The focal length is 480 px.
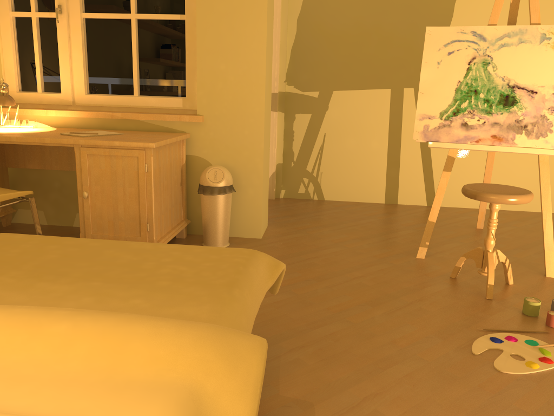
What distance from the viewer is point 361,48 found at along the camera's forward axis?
14.3ft

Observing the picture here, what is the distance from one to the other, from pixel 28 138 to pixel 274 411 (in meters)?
2.05

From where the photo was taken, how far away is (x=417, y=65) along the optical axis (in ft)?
14.2

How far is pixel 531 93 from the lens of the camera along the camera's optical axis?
9.19 ft

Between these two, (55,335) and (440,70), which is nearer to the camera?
(55,335)

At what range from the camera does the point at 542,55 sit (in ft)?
9.13

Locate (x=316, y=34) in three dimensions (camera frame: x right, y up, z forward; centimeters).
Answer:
(36, 158, 436)

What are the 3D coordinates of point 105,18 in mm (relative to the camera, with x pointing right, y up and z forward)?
(-1184, 1308, 3318)

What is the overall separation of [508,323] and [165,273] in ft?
5.30

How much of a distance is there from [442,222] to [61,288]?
3292 mm

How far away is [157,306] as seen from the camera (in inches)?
51.5

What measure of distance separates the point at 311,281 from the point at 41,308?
5.58ft

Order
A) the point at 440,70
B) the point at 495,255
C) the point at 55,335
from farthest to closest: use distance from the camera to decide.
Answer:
the point at 440,70 > the point at 495,255 > the point at 55,335

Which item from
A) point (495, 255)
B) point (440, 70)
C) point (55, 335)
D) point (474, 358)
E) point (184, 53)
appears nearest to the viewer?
point (55, 335)

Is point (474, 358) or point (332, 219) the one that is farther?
point (332, 219)

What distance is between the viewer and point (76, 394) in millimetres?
933

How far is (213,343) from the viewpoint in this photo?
1.05m

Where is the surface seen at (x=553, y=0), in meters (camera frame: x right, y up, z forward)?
(2.35, 1.76, 4.09)

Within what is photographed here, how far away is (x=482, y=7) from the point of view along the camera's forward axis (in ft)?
13.7

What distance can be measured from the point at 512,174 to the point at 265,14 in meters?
2.81

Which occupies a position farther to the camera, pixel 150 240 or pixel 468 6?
pixel 468 6

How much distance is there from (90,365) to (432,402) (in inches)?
45.5

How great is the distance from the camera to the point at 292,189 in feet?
15.5
